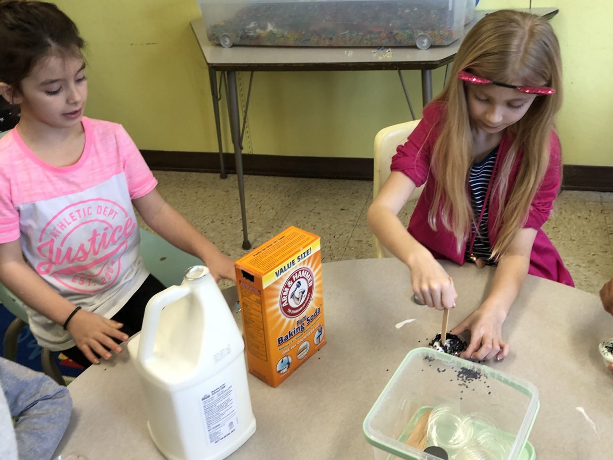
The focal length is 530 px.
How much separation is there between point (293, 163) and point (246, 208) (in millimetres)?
412

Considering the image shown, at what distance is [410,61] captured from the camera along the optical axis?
180 cm

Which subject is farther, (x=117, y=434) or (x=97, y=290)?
(x=97, y=290)

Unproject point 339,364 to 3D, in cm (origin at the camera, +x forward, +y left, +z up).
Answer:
(74, -5, -19)

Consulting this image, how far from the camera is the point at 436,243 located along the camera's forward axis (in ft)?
3.67

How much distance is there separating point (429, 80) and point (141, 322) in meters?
1.33

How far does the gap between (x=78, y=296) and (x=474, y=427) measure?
0.80 meters

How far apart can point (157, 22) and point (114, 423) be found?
7.61ft

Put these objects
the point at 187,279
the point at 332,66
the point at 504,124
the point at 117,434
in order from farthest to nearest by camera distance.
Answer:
the point at 332,66
the point at 504,124
the point at 117,434
the point at 187,279

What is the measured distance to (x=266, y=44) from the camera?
6.85 ft

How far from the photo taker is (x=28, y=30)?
34.4 inches

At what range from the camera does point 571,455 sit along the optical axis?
0.60 meters

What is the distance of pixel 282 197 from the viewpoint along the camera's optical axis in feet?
8.59

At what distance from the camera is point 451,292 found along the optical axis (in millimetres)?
718

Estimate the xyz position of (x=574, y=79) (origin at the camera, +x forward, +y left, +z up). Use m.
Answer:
(2.22, -1.12, 0.63)

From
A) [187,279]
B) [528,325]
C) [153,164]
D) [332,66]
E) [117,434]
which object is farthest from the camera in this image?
[153,164]

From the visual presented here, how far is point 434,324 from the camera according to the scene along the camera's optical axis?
0.81 metres

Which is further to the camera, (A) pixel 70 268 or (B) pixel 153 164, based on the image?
(B) pixel 153 164

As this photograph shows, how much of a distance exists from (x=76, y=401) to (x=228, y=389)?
0.83ft

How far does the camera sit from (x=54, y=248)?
3.29 feet

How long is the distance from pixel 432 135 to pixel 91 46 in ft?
7.49

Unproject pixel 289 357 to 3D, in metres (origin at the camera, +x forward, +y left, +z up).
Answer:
(0.72, 0.02, -0.17)

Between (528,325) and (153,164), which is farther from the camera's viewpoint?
(153,164)
